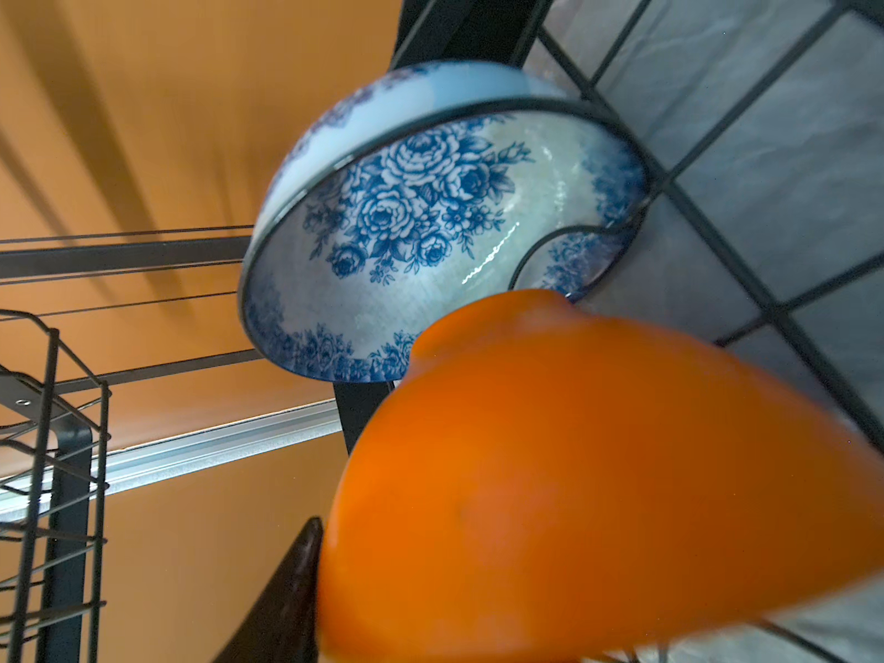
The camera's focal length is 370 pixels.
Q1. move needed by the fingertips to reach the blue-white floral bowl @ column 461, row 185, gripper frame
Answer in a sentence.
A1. Shift 3 centimeters to the right, 7 centimeters up and 8 centimeters forward.

